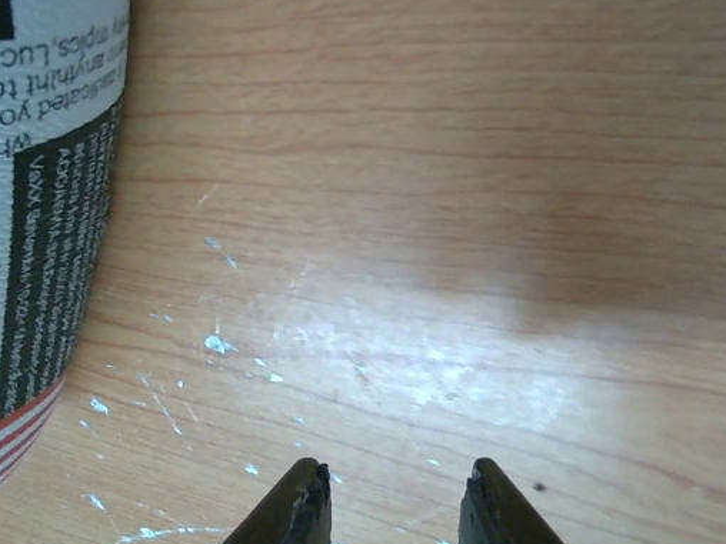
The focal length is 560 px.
What is the depth value of the spot at <127, 477>?
[a] 0.329 meters [b] 0.180 meters
[b] 0.180 meters
Of the spot at <675, 529> and the spot at <132, 403>, which is a longer way from the camera?
[a] the spot at <675, 529> [b] the spot at <132, 403>
[b] the spot at <132, 403>
Could you check which is nearer to the camera, the spot at <116, 454> or the spot at <529, 276>?
[a] the spot at <529, 276> [b] the spot at <116, 454>
[a] the spot at <529, 276>
Report the depth value at the spot at <62, 414>.
[a] 0.030 meters [b] 0.179 meters [c] 0.099 meters [d] 0.054 meters
[b] 0.179 meters
